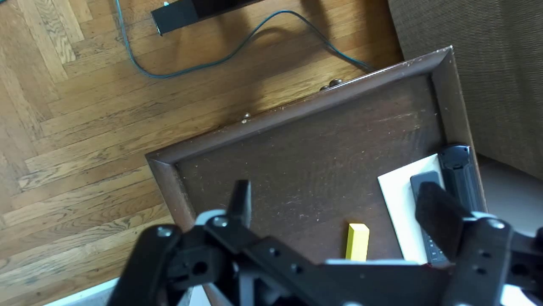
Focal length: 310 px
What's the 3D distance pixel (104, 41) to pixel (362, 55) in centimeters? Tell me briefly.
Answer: approx 91.3 centimeters
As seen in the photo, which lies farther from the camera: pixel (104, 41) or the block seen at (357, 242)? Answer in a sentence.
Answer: Pixel (104, 41) is the farther one.
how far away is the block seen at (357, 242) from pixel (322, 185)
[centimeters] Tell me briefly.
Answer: Around 11.2 centimeters.
